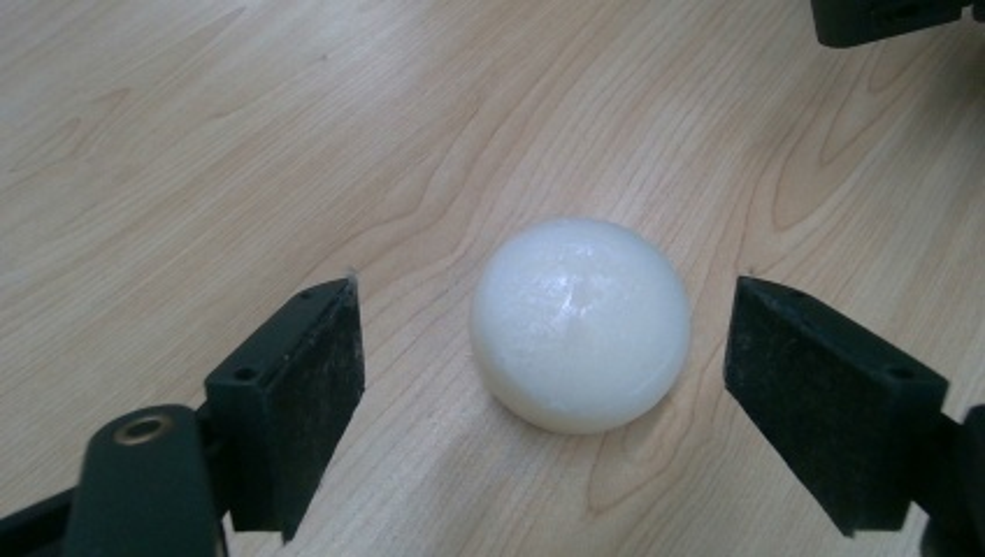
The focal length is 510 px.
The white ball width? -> 6.3 cm
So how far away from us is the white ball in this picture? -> 13.9 cm
